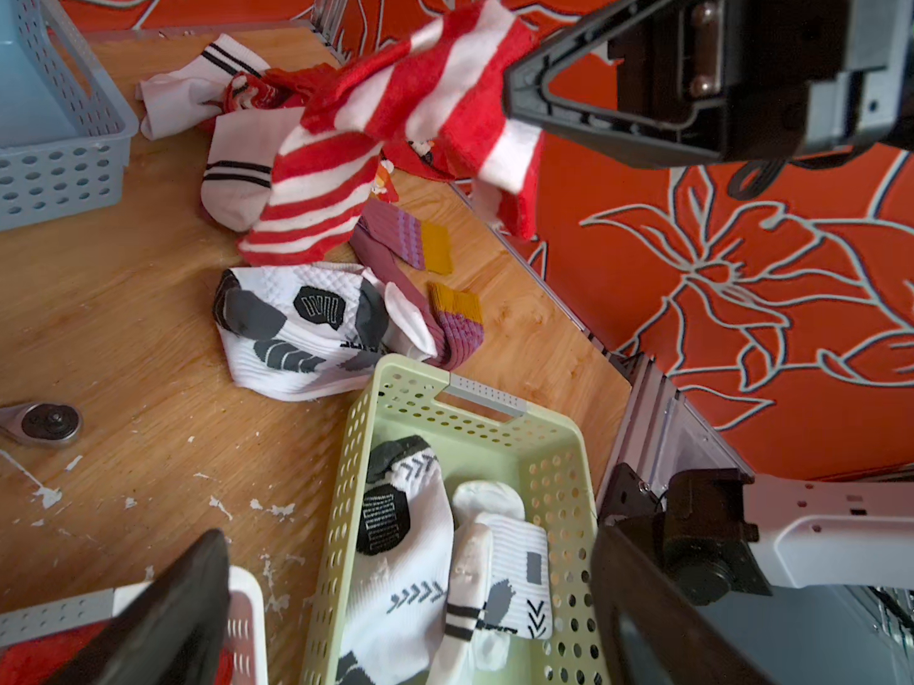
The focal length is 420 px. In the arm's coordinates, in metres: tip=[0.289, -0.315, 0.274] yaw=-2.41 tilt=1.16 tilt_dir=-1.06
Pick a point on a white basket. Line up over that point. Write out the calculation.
White basket: at (17, 628)
Going straight down, the gripper lands at: (261, 602)
Offset right in the image ≈ -0.096 m
Offset up in the image ≈ -0.010 m
Image right, in the arm's axes = (cos(yaw), sin(yaw)) = (cos(-2.41), sin(-2.41)) = (-0.744, -0.668)
Image up, in the arm's axes = (-sin(yaw), cos(yaw)) = (0.668, -0.744)
Move = offset right × image right + offset up × image up = -0.096 × (-0.744, -0.668) + (-0.010) × (0.668, -0.744) = (0.065, 0.072) m
New position = tip + move = (0.289, -0.315) + (0.065, 0.072) = (0.354, -0.243) m
Length of the move = √(0.065² + 0.072²) = 0.097 m
Lined up already (within 0.02 m)? 0.097 ≥ 0.02, so no
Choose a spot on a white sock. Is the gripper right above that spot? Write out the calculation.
White sock: at (397, 579)
Going straight down, the gripper lands at: (261, 602)
Offset right in the image ≈ 0.086 m
Offset up in the image ≈ 0.015 m
Image right, in the arm's axes = (cos(yaw), sin(yaw)) = (cos(-2.41), sin(-2.41)) = (-0.744, -0.668)
Image up, in the arm's axes = (-sin(yaw), cos(yaw)) = (0.668, -0.744)
Move = offset right × image right + offset up × image up = 0.086 × (-0.744, -0.668) + 0.015 × (0.668, -0.744) = (-0.054, -0.069) m
New position = tip + move = (0.289, -0.315) + (-0.054, -0.069) = (0.235, -0.384) m
Length of the move = √((-0.054)² + (-0.069)²) = 0.088 m
Lined up (within 0.02 m)? 0.088 ≥ 0.02, so no
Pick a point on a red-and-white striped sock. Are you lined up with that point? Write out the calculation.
Red-and-white striped sock: at (419, 92)
Going straight down, the gripper lands at: (261, 602)
Offset right in the image ≈ -0.006 m, after correcting for the viewing angle (in raw pixels, the point is right of the landing spot)
Offset up in the image ≈ 0.140 m
Image right, in the arm's axes = (cos(yaw), sin(yaw)) = (cos(-2.41), sin(-2.41)) = (-0.744, -0.668)
Image up, in the arm's axes = (-sin(yaw), cos(yaw)) = (0.668, -0.744)
Move = offset right × image right + offset up × image up = -0.006 × (-0.744, -0.668) + 0.140 × (0.668, -0.744) = (0.098, -0.100) m
New position = tip + move = (0.289, -0.315) + (0.098, -0.100) = (0.387, -0.415) m
Length of the move = √(0.098² + (-0.100)²) = 0.140 m
Lined up (within 0.02 m)? 0.140 ≥ 0.02, so no
